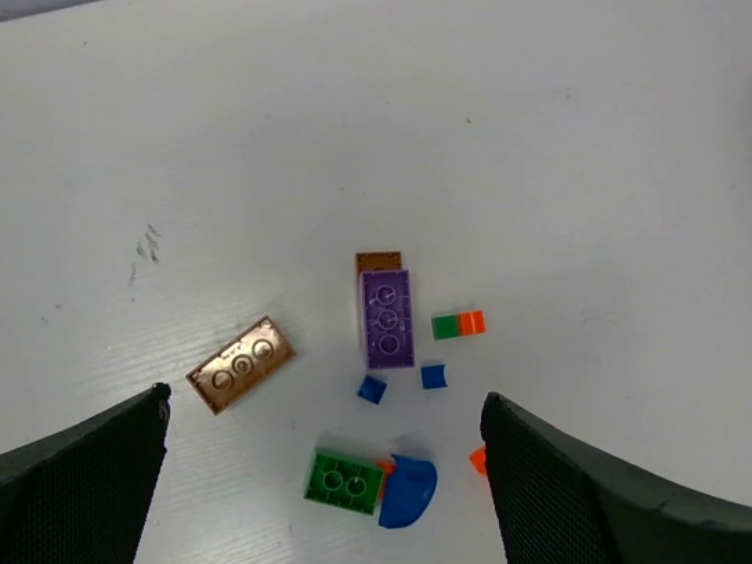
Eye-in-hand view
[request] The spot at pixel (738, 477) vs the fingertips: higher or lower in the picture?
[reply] The spot at pixel (738, 477) is lower in the picture.
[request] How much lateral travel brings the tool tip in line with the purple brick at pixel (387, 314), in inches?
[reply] Measured sideways from the fingers, the position of the purple brick at pixel (387, 314) is 1.3 in right.
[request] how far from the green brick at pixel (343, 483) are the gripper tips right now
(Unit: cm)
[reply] Measured at the fingertips, my distance to the green brick at pixel (343, 483) is 22.2 cm.
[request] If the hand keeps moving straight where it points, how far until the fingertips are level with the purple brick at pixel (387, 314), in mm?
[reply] Only counting the approach direction, the purple brick at pixel (387, 314) is forward of the fingertip plane by 154 mm.
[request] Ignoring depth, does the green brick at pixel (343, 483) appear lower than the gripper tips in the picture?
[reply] Yes.
